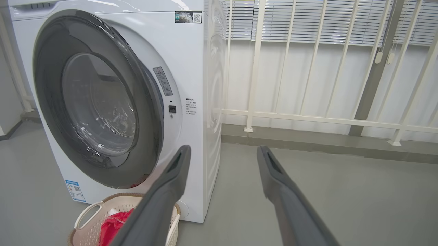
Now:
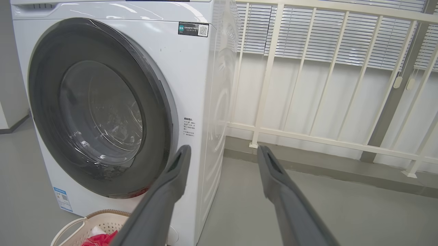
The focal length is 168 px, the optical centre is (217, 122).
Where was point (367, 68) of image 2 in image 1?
[349, 46]
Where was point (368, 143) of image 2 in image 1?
[354, 117]
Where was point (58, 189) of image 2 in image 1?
[70, 181]
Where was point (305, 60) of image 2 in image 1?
[290, 43]
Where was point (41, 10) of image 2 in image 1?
[39, 9]
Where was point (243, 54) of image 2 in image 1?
[231, 41]
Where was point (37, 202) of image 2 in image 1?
[47, 198]
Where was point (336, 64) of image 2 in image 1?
[319, 44]
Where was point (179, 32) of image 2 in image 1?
[175, 21]
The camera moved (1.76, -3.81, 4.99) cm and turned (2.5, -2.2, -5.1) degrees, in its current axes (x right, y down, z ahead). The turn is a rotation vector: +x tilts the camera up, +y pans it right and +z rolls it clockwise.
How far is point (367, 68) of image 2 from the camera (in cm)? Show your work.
Same point in image 1: (349, 46)
Lens distortion: too large to triangulate
Depth by eye ≈ 104.1 cm
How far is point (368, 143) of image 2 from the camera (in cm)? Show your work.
Same point in image 1: (354, 117)
Lens distortion: too large to triangulate
Depth by eye ≈ 116.4 cm
